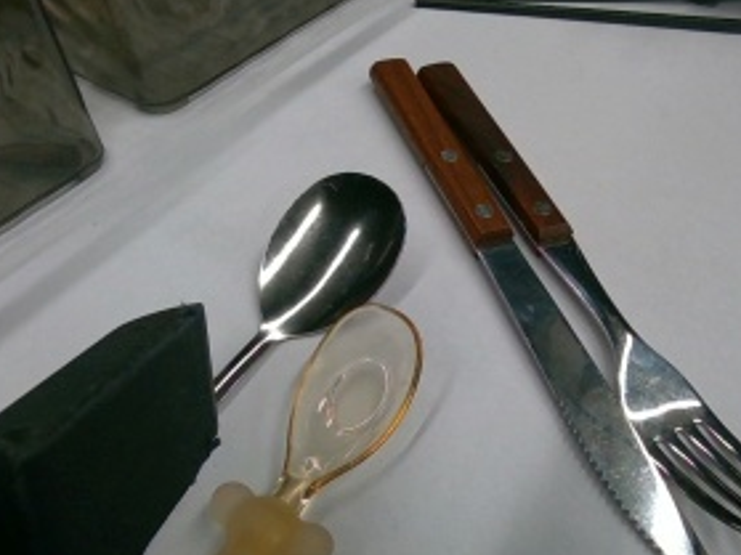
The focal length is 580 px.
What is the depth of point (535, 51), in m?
0.262
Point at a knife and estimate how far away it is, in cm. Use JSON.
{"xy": [516, 288], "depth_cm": 16.7}
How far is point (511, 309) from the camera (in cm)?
16.4
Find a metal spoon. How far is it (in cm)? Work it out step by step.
Position in the image: (320, 250)
Endpoints: (265, 253), (333, 321)
Apparent size = sqrt((333 - 265)^2 + (321 - 253)^2) = 96 px
Real size: about 2.8 cm
Depth = focal length * real size / apparent size = 580 * 2.8 / 96 = 16.9 cm
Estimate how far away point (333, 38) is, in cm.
25.3
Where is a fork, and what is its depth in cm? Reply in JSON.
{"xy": [622, 354], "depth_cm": 15.9}
